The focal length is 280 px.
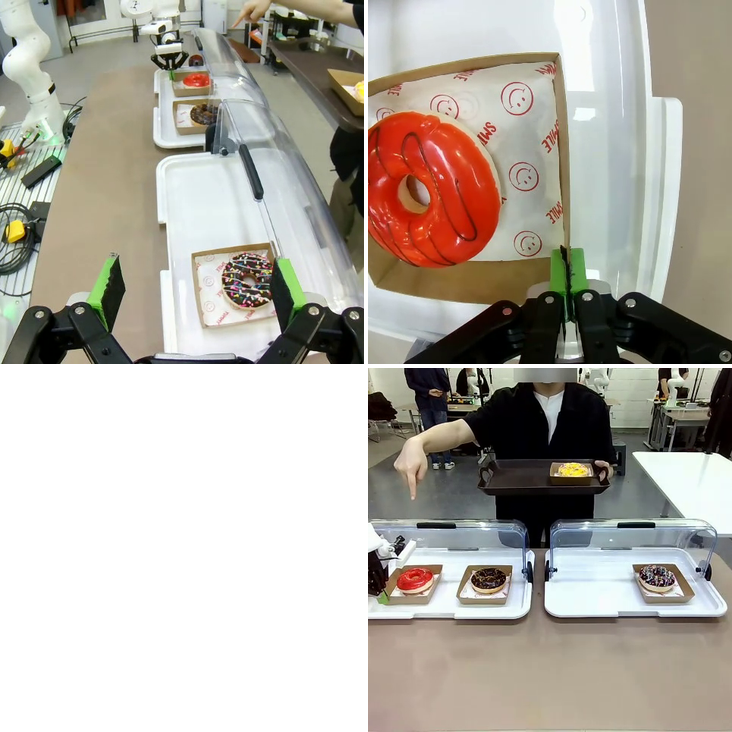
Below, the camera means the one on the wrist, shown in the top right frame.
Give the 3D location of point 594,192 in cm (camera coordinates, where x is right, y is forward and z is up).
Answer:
(2.7, 16.6, -0.6)

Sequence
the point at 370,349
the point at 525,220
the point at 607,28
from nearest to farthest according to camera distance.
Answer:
the point at 607,28 → the point at 525,220 → the point at 370,349

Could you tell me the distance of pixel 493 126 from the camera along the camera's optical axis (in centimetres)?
15.3

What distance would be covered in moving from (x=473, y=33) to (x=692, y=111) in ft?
0.46

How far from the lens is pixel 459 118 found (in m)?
0.15

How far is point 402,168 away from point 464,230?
47 mm

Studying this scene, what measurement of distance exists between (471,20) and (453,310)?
0.21 meters

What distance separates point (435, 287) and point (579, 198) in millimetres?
113

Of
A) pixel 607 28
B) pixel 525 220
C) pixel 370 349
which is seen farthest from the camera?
pixel 370 349

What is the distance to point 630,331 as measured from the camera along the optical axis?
9.6 cm

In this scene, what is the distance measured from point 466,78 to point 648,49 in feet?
0.35

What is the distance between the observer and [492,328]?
0.294 feet

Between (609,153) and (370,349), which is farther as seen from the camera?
(370,349)

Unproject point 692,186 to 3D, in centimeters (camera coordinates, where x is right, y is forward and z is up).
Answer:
(9.7, 16.9, -0.3)

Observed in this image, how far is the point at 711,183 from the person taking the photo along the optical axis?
170mm

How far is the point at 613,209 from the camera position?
0.552 feet

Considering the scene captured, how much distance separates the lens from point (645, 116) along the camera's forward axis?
0.488ft

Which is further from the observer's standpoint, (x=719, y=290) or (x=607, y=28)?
(x=719, y=290)

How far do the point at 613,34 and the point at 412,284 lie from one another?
20.9 cm

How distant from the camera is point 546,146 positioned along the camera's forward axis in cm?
15.8

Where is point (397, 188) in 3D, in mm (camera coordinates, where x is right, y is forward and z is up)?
(-88, 141, -4)

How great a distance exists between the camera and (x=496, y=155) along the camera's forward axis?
0.521 feet

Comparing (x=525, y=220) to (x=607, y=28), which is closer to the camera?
(x=607, y=28)
